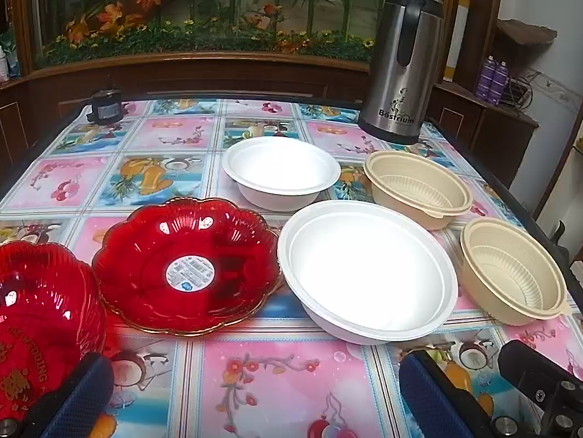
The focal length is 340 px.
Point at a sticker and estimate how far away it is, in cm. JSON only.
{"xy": [187, 265], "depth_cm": 30.8}
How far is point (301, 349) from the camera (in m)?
0.25
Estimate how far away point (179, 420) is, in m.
0.20
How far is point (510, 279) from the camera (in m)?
0.32
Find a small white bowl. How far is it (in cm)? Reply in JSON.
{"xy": [280, 172], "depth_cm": 41.0}
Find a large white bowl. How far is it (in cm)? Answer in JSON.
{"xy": [368, 274], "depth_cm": 31.5}
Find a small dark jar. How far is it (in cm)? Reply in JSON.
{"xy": [106, 107], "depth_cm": 53.5}
